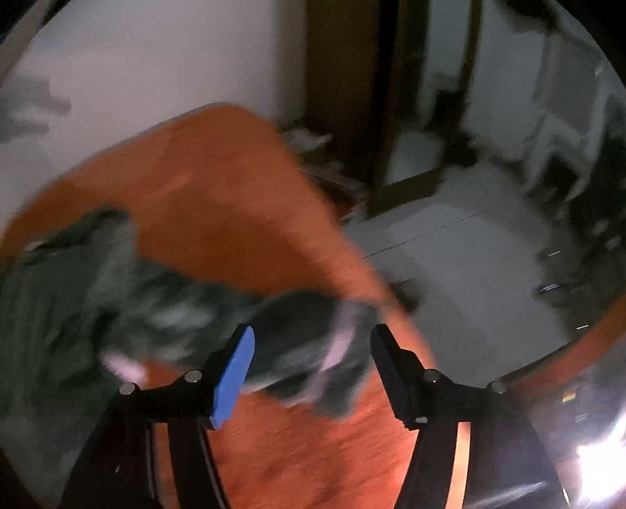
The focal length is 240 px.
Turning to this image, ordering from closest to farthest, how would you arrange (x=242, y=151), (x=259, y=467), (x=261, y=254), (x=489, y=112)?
(x=259, y=467) < (x=261, y=254) < (x=242, y=151) < (x=489, y=112)

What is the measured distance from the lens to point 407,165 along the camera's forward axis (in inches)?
39.26

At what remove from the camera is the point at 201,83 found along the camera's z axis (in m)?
0.785

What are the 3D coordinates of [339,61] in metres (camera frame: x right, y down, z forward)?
(0.113, -0.796, 0.689)

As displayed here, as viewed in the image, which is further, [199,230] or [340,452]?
[199,230]

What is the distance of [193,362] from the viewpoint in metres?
0.253

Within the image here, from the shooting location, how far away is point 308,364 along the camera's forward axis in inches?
9.93

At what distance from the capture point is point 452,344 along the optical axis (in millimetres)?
752

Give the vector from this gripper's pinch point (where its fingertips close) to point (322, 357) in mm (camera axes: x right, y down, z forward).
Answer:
(12, 65, 124)

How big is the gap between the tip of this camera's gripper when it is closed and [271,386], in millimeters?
165

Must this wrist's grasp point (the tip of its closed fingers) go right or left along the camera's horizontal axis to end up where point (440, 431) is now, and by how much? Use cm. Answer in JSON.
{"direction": "right", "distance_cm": 3.6}

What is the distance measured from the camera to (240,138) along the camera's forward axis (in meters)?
0.664

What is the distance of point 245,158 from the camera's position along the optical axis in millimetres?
580

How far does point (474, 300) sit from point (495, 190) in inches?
44.00

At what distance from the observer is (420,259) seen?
96.6 centimetres

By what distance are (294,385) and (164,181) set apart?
23.73 inches

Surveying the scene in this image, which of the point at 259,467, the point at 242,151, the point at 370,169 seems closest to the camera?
the point at 259,467

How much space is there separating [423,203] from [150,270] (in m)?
1.271

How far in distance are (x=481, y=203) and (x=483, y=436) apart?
164.6 centimetres

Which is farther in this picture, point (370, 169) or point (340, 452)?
point (370, 169)

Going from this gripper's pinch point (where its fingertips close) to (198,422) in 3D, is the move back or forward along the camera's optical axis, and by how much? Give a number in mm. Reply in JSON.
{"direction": "back", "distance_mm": 73}

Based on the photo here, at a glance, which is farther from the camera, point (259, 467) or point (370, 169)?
point (370, 169)

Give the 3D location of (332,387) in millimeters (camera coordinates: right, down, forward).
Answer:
(24, 135, 242)

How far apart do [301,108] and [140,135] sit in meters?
0.844

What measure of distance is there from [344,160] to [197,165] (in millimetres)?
637

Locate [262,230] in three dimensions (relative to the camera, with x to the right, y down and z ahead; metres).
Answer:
(-0.088, -0.064, 0.428)

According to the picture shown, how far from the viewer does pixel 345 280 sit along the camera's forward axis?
0.361 metres
